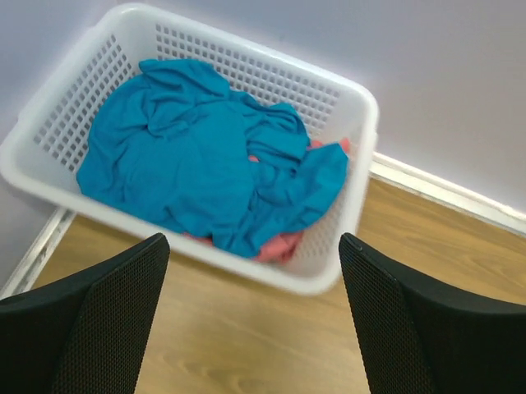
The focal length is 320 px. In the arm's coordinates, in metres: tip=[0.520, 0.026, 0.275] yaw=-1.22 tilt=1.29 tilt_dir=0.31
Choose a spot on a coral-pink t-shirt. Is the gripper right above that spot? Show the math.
Coral-pink t-shirt: at (277, 247)
Spot straight below the gripper: (227, 297)
Error right in the image ~ 0.051 m
Error up in the image ~ 0.049 m
Image right, in the arm's axes = (cos(yaw), sin(yaw)) = (cos(-1.22), sin(-1.22)) = (0.344, -0.939)
Image up, in the arm's axes = (-sin(yaw), cos(yaw)) = (0.939, 0.344)
Move = error right * image right + error up * image up = 0.051 * (0.344, -0.939) + 0.049 * (0.939, 0.344) = (0.064, -0.031) m
New position = tip + move = (0.520, 0.026) + (0.064, -0.031) = (0.584, -0.005) m
Length of the move = sqrt(0.064**2 + (-0.031)**2) = 0.071 m
Lined up (within 0.02 m)? 0.071 >= 0.02, so no
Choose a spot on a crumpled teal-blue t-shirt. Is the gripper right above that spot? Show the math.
Crumpled teal-blue t-shirt: at (189, 157)
Spot straight below the gripper: (227, 297)
Error right in the image ~ -0.053 m
Error up in the image ~ 0.146 m
Image right, in the arm's axes = (cos(yaw), sin(yaw)) = (cos(-1.22), sin(-1.22)) = (0.344, -0.939)
Image up, in the arm's axes = (-sin(yaw), cos(yaw)) = (0.939, 0.344)
Move = error right * image right + error up * image up = -0.053 * (0.344, -0.939) + 0.146 * (0.939, 0.344) = (0.119, 0.100) m
New position = tip + move = (0.520, 0.026) + (0.119, 0.100) = (0.639, 0.126) m
Length of the move = sqrt(0.119**2 + 0.100**2) = 0.155 m
Lined up (within 0.02 m)? 0.155 >= 0.02, so no
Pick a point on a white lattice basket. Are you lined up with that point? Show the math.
White lattice basket: at (366, 114)
Spot straight below the gripper: (227, 297)
Error right in the image ~ 0.153 m
Error up in the image ~ 0.202 m
Image right, in the arm's axes = (cos(yaw), sin(yaw)) = (cos(-1.22), sin(-1.22)) = (0.344, -0.939)
Image up, in the arm's axes = (-sin(yaw), cos(yaw)) = (0.939, 0.344)
Move = error right * image right + error up * image up = 0.153 * (0.344, -0.939) + 0.202 * (0.939, 0.344) = (0.242, -0.074) m
New position = tip + move = (0.520, 0.026) + (0.242, -0.074) = (0.762, -0.048) m
Length of the move = sqrt(0.242**2 + (-0.074)**2) = 0.253 m
Lined up (within 0.02 m)? 0.253 >= 0.02, so no
